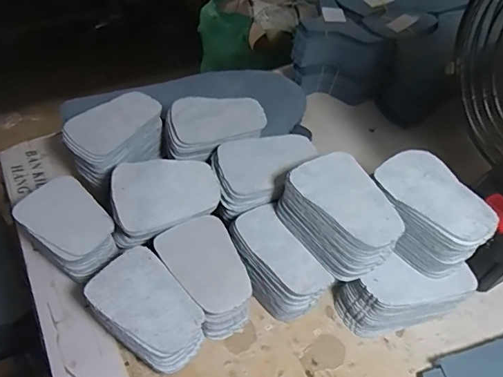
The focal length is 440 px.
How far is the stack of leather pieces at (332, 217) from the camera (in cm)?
38.5
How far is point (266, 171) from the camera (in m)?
0.420
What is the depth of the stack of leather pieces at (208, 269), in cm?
40.8
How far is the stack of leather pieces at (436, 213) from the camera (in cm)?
38.9
